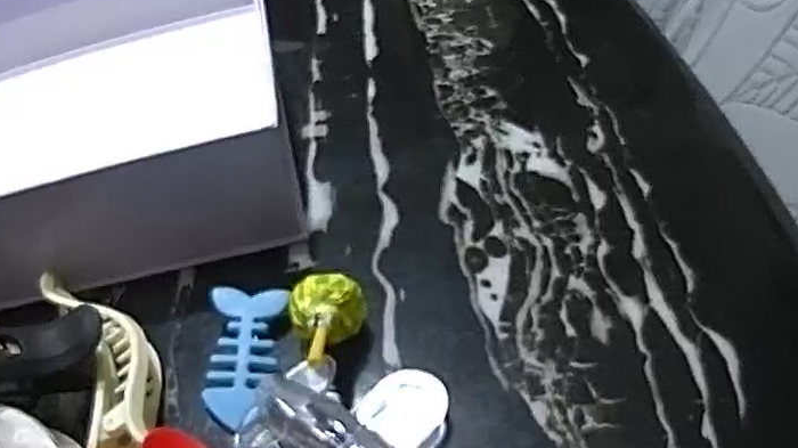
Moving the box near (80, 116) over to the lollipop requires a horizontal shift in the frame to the right.
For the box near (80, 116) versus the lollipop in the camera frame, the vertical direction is up.
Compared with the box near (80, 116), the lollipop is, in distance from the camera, closer.
